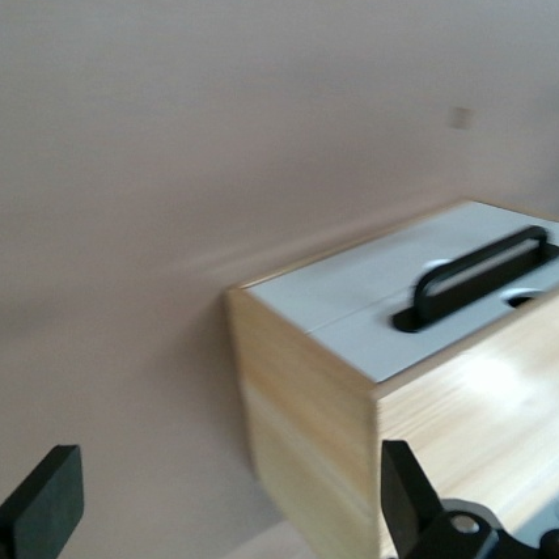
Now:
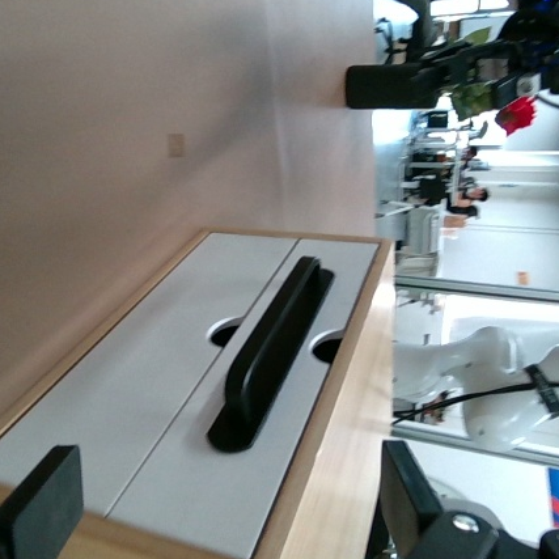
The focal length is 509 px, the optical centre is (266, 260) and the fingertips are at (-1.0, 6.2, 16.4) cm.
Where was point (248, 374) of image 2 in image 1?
[433, 288]
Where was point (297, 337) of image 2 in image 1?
[497, 284]
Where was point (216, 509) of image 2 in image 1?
[374, 353]
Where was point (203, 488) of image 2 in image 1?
[372, 341]
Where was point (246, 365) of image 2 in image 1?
[435, 277]
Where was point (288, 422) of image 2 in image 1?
[455, 329]
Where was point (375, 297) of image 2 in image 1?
out of view
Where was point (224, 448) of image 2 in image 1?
[399, 327]
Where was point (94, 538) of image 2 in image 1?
[295, 340]
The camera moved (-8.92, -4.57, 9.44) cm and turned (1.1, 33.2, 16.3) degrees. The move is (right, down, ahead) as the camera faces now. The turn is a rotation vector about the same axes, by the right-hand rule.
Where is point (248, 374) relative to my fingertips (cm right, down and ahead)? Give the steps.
Same point in image 1: (433, 288)
Lens distortion: small
Corrected for the turn = (433, 288) rotated by (-1.1, -33.2, -16.3) degrees = (136, 293)
Shift in x = 136 - 248 = -112 px
Pixels from centre = 136 - 266 = -130 px
Depth = (focal length * move right - pixels from centre * move ahead) / shift = (509 * (-8.92) - (-130) * 9.44) / (-112) = (-4540.28 - (-1227.2)) / (-112) = -3313.08 / (-112) = 29.6 cm
Right of the camera = (x - centre x) * depth / focal length = (248 - 266) * 29.6 / 509 = -1.0 cm
Down from the camera = (y - centre y) * depth / focal length = (374 - 260) * 29.6 / 509 = 6.6 cm
Offset = (right, down, depth) - fingertips = (-1.0, 6.6, 29.6) - (-1.0, 6.2, 16.4) = (0.0, 0.4, 13.2) cm
If I closed now, would that point be between the fingertips? no
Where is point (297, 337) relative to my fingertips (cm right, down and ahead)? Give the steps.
Same point in image 1: (497, 284)
Lens distortion: small
Corrected for the turn = (497, 284) rotated by (-1.1, -33.2, -16.3) degrees = (190, 272)
Shift in x = 190 - 297 = -107 px
Pixels from centre = 190 - 266 = -76 px
Depth = (focal length * move right - pixels from centre * move ahead) / shift = (509 * (-8.92) - (-76) * 9.44) / (-107) = (-4540.28 - (-717.44)) / (-107) = -3822.84 / (-107) = 35.7 cm
Right of the camera = (x - centre x) * depth / focal length = (297 - 266) * 35.7 / 509 = 2.2 cm
Down from the camera = (y - centre y) * depth / focal length = (337 - 260) * 35.7 / 509 = 5.4 cm
Offset = (right, down, depth) - fingertips = (2.2, 5.4, 35.7) - (-1.0, 6.2, 16.4) = (3.2, -0.8, 19.3) cm
If I closed now, would that point be between the fingertips? no
